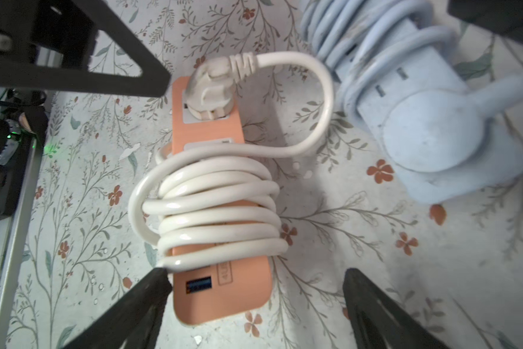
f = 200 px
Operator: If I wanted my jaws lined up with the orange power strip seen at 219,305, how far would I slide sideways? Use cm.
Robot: Left by 1.7 cm
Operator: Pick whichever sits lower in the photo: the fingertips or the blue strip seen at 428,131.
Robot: The fingertips
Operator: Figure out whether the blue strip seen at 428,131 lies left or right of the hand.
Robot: Right
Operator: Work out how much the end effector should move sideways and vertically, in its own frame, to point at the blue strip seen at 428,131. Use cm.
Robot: Right by 8.0 cm, then up by 6.0 cm
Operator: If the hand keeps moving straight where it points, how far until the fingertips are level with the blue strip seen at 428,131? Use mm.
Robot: Around 28 mm
